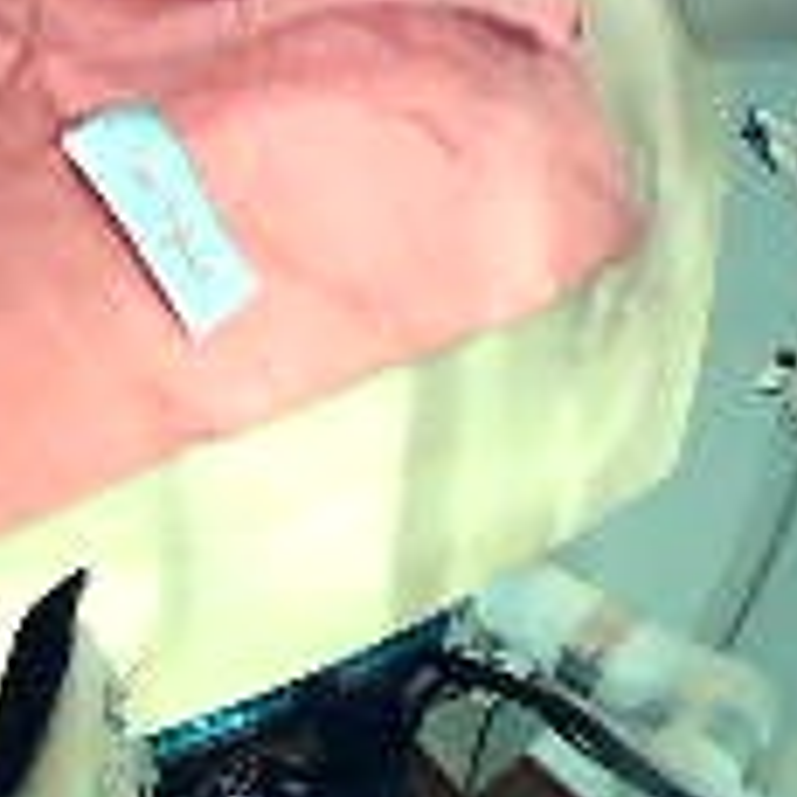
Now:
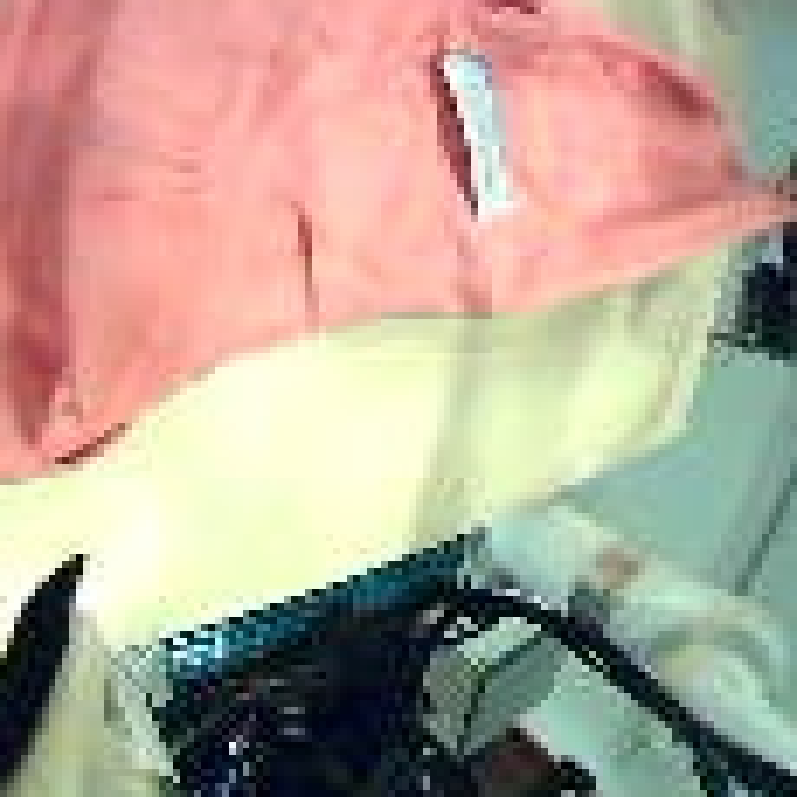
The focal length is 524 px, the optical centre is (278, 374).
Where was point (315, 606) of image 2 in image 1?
[302, 688]
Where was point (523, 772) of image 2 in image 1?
out of view
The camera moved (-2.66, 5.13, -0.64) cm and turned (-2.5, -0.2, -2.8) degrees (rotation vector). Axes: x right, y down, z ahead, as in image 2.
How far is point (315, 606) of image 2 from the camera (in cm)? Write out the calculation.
Match in image 1: (302, 688)
Lens distortion: too large to triangulate
Estimated depth ~ 43.9 cm
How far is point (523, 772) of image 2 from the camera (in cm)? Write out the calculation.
Match in image 1: out of view, so can't triangulate
Estimated depth ~ 121.2 cm
